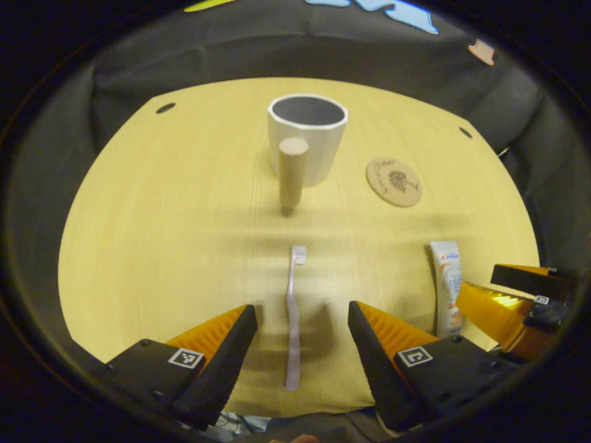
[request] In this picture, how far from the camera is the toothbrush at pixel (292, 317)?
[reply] 0.166 m
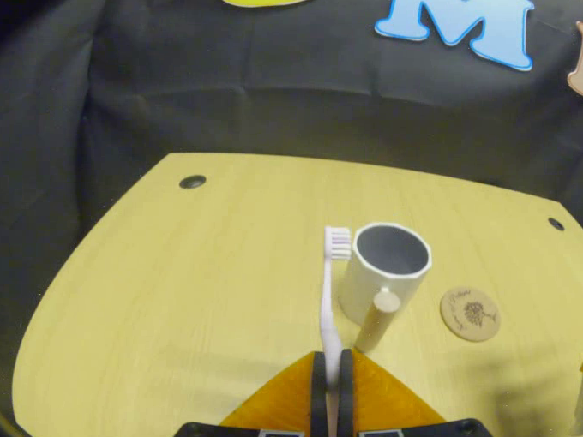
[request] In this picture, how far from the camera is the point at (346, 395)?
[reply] 0.088 m
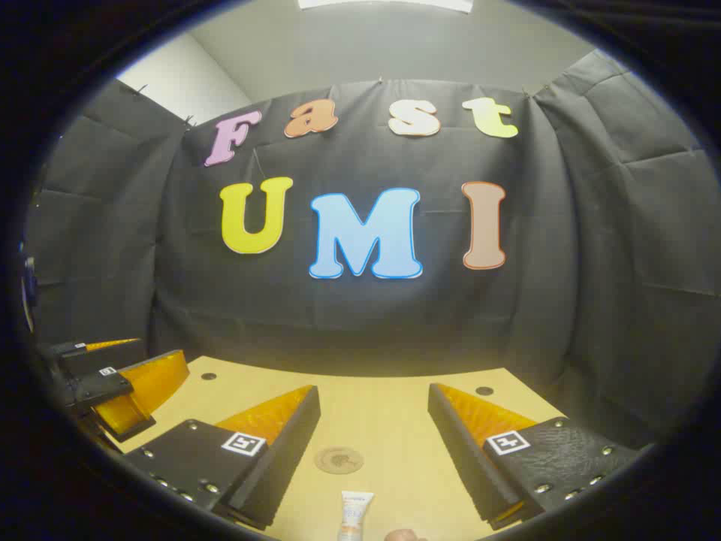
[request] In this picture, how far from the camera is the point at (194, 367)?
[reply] 0.591 m
